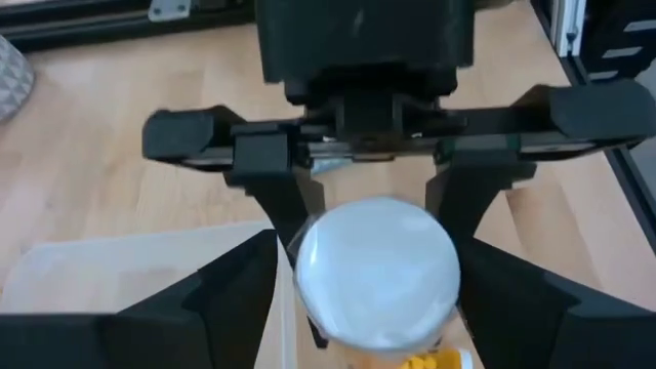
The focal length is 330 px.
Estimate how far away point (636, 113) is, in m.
0.10
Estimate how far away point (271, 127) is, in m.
0.12
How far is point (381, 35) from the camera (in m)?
0.07
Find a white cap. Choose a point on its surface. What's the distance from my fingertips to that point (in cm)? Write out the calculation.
Where the fingertips would meet: at (361, 245), depth ≈ 11.0 cm
White cap: at (379, 267), depth ≈ 8.6 cm
Ahead = object depth - fingertip depth = 8.6 - 11.0 = -2.4 cm
Right of the fingertips ≈ 0.3 cm
Down from the fingertips ≈ 0.2 cm
Straight-line distance = sqrt(ahead^2 + right^2 + down^2) = sqrt((-2.4)^2 + 0.3^2 + 0.2^2) = 2.4 cm
